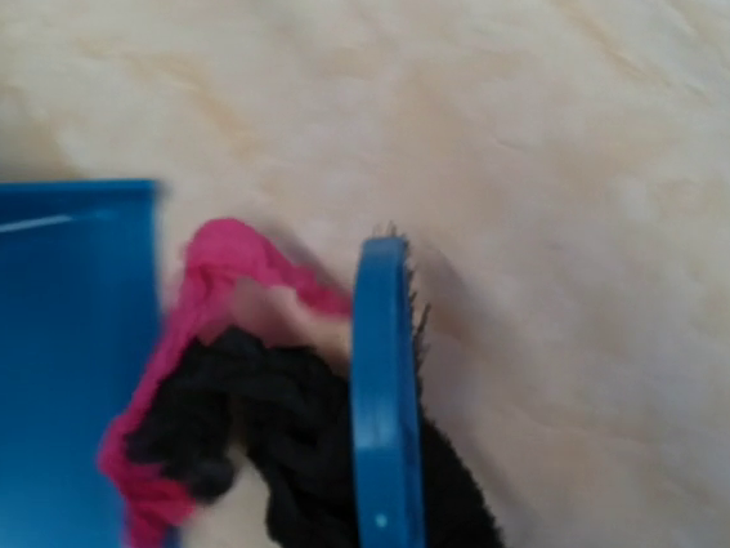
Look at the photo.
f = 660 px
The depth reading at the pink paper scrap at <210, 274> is 18.1 cm.
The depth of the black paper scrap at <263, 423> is 16.3 cm.
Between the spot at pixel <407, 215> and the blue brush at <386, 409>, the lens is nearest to the blue brush at <386, 409>.
